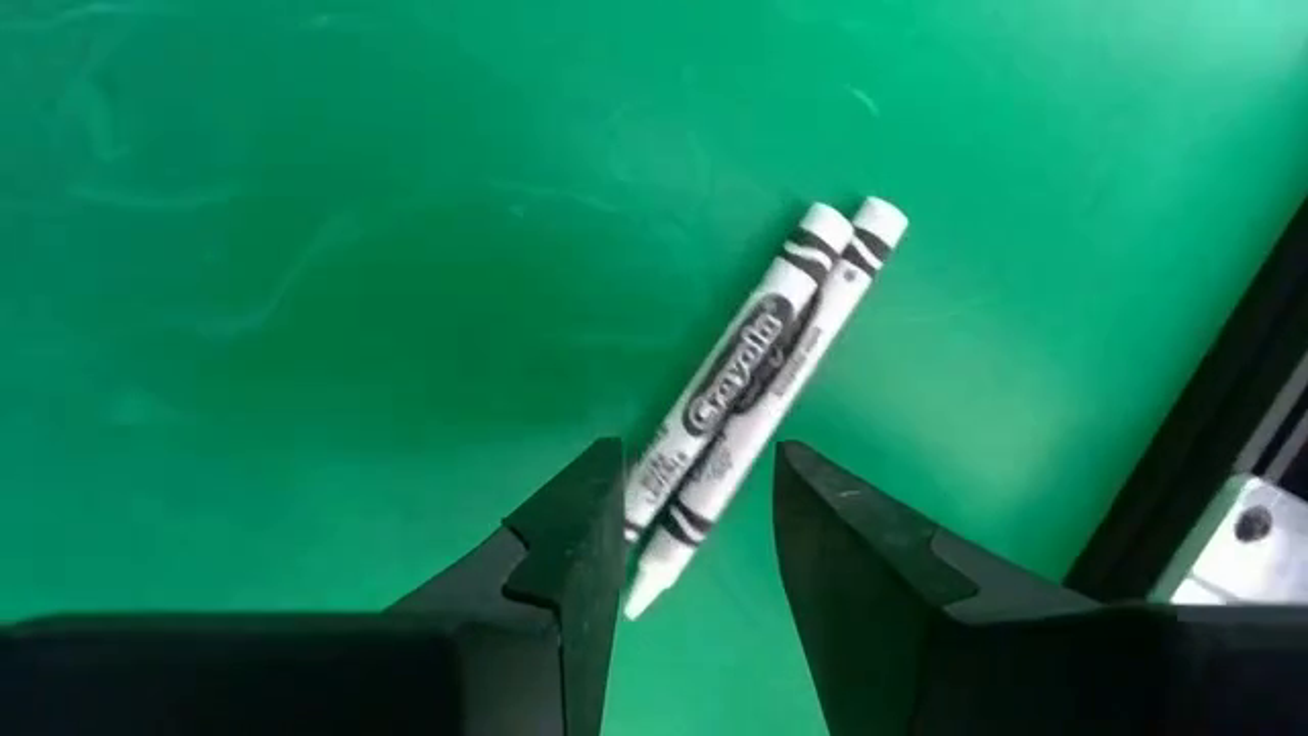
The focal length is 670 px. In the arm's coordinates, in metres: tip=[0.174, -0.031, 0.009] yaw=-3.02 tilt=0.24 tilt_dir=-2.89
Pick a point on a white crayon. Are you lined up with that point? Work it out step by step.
White crayon: at (706, 493)
Spot straight below the gripper: (688, 438)
Error right in the picture ≈ 0.004 m
Error up in the picture ≈ -0.012 m
Picture right, in the arm's axes = (cos(yaw), sin(yaw)) = (cos(-3.02), sin(-3.02)) = (-0.993, -0.121)
Picture up, in the arm's axes = (-sin(yaw), cos(yaw)) = (0.121, -0.993)
Move = error right * picture right + error up * picture up = 0.004 * (-0.993, -0.121) + (-0.012) * (0.121, -0.993) = (-0.005, 0.011) m
Target = tip + move = (0.174, -0.031) + (-0.005, 0.011) = (0.169, -0.020) m
Length of the move = sqrt((-0.005)^2 + 0.011^2) = 0.012 m
Lined up (within 0.02 m)? 0.012 < 0.02, so yes
